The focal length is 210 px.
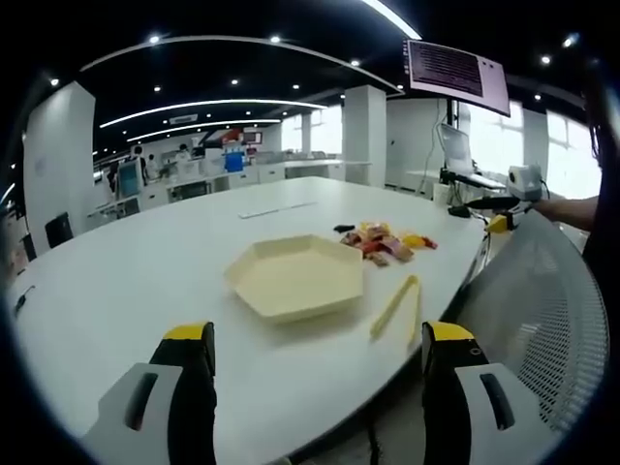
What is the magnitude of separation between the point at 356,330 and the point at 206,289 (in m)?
0.235

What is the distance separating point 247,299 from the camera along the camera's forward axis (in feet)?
0.794

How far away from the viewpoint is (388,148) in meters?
4.821

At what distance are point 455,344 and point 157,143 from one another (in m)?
7.500

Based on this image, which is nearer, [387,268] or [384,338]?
[384,338]

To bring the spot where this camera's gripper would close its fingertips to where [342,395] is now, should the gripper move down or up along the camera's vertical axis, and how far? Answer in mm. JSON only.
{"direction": "down", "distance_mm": 96}

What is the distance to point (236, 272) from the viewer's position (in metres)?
0.298

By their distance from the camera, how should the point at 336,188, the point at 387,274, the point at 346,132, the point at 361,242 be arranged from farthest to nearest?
1. the point at 346,132
2. the point at 336,188
3. the point at 361,242
4. the point at 387,274

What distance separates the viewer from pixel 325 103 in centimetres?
493.6

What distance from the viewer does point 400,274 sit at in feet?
1.063

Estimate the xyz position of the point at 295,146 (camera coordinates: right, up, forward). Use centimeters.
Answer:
(-65.5, 261.9, 563.1)

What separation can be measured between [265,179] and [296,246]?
94.04 inches

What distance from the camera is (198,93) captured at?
327.7 centimetres

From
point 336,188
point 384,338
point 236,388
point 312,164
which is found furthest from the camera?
point 312,164

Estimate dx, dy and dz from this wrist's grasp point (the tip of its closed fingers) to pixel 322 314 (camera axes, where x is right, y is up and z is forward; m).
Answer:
(0.008, -0.050, 0.124)

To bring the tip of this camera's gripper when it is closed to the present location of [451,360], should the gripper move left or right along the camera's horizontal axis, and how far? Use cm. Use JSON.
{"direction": "right", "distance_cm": 6.1}

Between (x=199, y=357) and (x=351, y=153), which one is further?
(x=351, y=153)

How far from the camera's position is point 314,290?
289 mm

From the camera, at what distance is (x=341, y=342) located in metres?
0.205

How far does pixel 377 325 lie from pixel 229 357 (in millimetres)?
172

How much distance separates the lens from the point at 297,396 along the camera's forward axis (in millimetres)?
143

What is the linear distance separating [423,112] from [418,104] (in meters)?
0.277

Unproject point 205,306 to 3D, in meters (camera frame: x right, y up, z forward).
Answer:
(-0.162, -0.102, 0.251)

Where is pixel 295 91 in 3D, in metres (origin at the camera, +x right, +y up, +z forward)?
(-0.572, 3.712, 4.315)

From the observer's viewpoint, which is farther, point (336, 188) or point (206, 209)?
point (336, 188)

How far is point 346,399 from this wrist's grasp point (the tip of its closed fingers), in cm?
10.3

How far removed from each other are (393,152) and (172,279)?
5.437m
